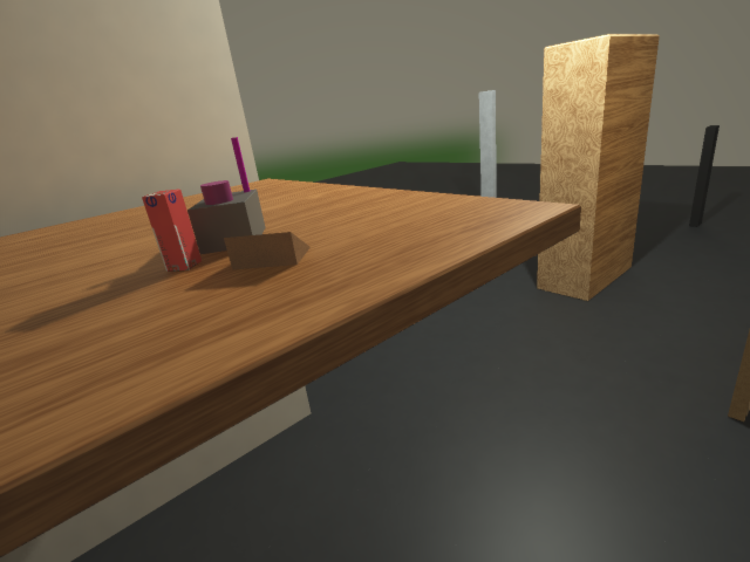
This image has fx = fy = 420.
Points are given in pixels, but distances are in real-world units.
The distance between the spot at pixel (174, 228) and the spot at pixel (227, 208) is 0.062 m.
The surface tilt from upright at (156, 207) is 0°.
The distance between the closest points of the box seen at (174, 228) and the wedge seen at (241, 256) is 0.045 m.
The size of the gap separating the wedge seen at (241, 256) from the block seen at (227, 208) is 0.019 m.
